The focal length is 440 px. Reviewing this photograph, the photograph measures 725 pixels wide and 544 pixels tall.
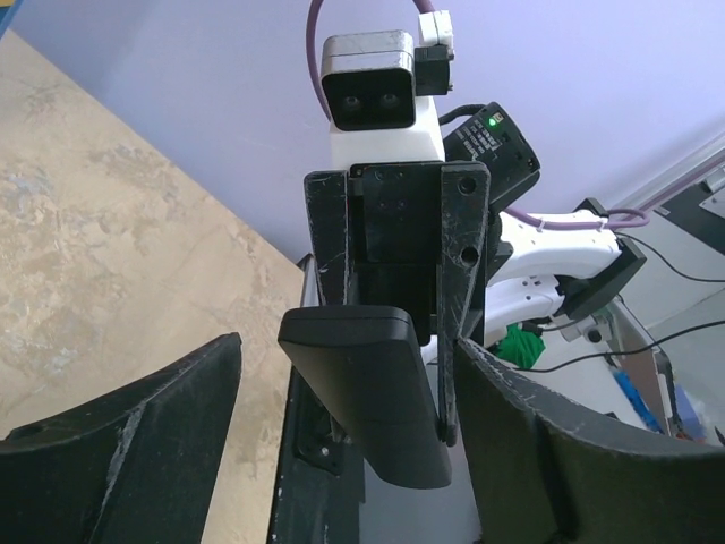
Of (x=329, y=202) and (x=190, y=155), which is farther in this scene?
(x=190, y=155)

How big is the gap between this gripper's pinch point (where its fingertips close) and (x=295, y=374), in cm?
43.9

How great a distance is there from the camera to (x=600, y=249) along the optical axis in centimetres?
44.4

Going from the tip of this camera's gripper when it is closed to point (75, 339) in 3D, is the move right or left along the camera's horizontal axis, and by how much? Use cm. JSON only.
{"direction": "left", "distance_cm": 24.1}

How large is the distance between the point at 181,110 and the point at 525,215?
0.50m

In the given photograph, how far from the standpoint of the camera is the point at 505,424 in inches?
3.68

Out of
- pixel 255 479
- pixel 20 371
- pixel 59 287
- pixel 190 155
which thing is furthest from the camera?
pixel 190 155

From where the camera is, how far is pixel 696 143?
28.35 inches

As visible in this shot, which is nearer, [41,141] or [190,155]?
[41,141]

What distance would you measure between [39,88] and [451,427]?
0.61 m

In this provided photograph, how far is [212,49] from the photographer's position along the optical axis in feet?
1.93

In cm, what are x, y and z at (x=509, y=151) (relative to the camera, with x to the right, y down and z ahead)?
(8.7, -7.8, 27.6)

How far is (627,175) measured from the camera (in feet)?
2.44

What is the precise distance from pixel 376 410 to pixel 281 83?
578mm

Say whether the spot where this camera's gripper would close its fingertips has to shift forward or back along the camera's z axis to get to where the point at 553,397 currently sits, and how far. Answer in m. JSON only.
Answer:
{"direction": "back", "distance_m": 0.053}

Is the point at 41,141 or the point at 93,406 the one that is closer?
the point at 93,406

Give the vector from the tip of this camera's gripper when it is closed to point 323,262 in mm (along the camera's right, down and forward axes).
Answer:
(-14, -31, 61)

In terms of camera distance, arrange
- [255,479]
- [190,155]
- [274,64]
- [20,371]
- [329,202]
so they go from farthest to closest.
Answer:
[190,155] → [274,64] → [255,479] → [20,371] → [329,202]

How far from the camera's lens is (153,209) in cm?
54.7

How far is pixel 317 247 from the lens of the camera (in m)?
0.21

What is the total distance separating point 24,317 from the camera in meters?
0.35

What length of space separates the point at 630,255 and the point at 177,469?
1.587 ft

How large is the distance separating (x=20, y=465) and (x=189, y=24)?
0.65 metres

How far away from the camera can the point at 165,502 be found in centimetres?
9.4

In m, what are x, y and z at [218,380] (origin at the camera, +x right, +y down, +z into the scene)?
(-0.043, 0.030, 0.125)

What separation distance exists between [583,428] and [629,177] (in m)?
0.81

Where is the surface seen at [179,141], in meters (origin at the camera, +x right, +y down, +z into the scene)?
(-0.284, -0.200, 0.654)
